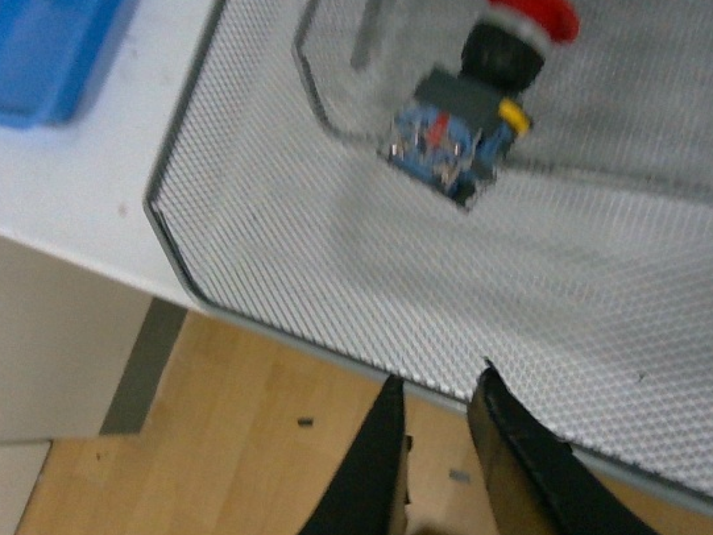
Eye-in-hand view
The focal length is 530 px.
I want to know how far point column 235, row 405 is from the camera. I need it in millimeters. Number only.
1170
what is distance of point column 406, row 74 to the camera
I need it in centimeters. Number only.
32.7
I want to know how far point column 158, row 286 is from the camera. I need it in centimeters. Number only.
38.6
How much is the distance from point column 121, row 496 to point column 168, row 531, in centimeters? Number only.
16.2
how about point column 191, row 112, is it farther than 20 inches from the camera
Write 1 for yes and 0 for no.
0
